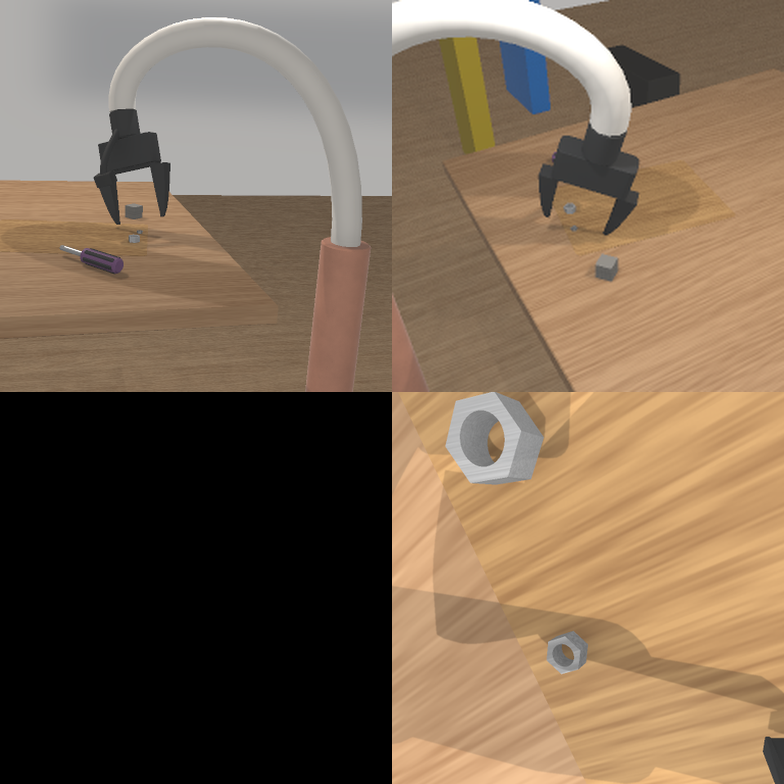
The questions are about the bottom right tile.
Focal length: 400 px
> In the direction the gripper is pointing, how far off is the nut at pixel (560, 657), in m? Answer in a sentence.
Only counting the approach direction, the nut at pixel (560, 657) is forward of the fingertip plane by 0.022 meters.
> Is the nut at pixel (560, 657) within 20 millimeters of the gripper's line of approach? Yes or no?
yes
